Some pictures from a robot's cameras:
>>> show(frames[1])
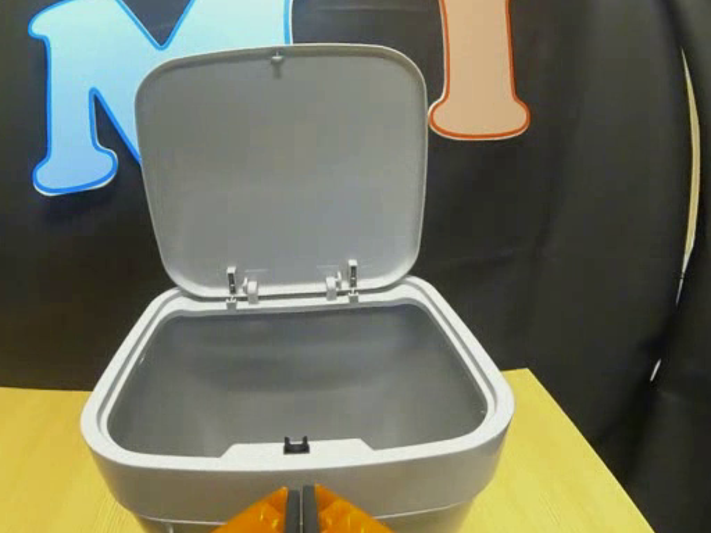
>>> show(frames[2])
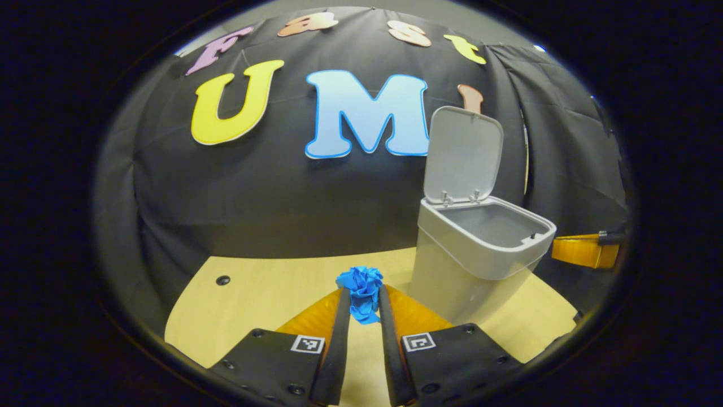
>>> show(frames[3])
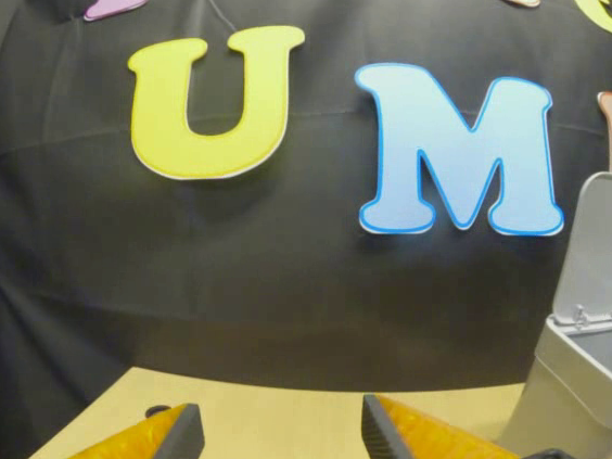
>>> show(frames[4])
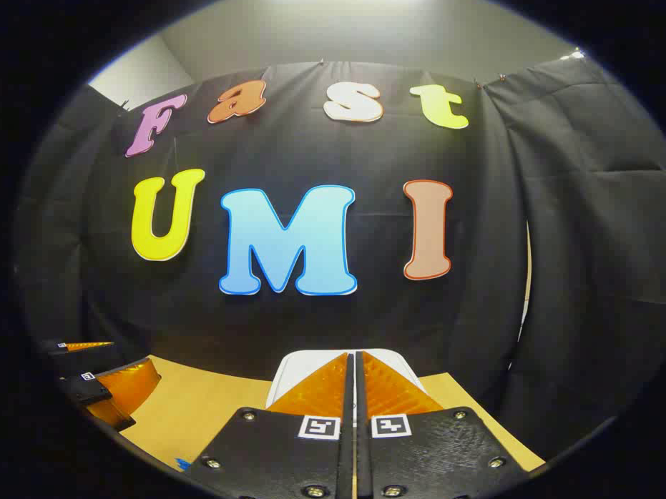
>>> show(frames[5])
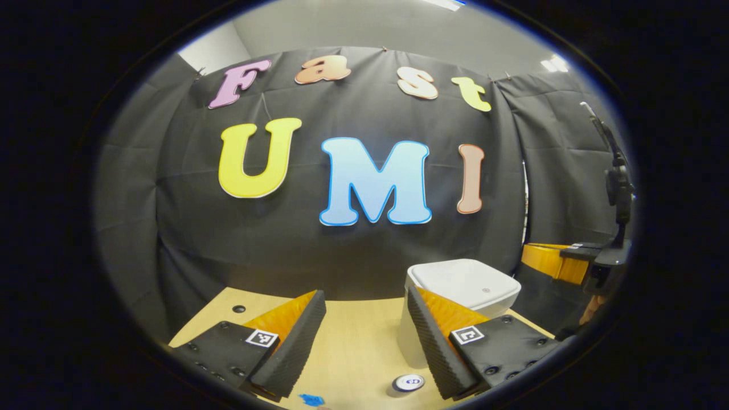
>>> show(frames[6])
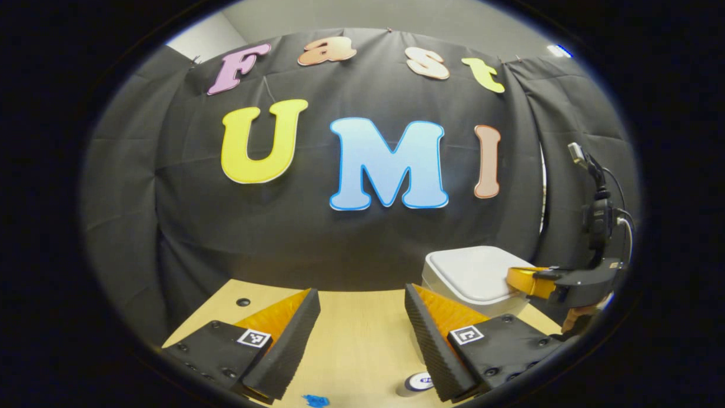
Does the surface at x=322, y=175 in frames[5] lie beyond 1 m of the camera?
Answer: No.
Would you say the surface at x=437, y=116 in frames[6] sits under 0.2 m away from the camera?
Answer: No.
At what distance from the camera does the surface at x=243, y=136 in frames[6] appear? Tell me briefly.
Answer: It's 0.54 m away.
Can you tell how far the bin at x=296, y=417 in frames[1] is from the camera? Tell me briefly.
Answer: 0.39 m or so.
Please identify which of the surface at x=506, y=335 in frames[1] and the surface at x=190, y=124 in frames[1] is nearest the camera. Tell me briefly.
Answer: That would be the surface at x=190, y=124 in frames[1].
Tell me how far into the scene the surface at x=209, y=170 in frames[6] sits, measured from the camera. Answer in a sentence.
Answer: The camera is 0.57 m from the surface at x=209, y=170 in frames[6].
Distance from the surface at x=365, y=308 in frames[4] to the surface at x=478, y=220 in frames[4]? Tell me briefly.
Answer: roughly 0.45 m
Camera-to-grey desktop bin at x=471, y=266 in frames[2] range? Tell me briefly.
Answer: Maybe 0.18 m.
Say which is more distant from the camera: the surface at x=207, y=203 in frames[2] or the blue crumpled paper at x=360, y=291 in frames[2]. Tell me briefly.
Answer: The surface at x=207, y=203 in frames[2] lies farther out.
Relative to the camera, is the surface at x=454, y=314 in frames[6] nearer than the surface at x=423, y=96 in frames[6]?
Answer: Yes.
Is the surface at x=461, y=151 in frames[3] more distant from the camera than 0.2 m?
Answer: Yes.
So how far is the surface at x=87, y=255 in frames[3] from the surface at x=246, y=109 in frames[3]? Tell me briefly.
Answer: ~0.45 m
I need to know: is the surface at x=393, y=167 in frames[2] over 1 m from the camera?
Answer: No.
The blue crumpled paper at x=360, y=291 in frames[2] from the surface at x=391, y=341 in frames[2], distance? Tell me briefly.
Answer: Straight line: 0.07 m.
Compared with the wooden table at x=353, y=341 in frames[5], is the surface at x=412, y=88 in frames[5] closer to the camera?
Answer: No.
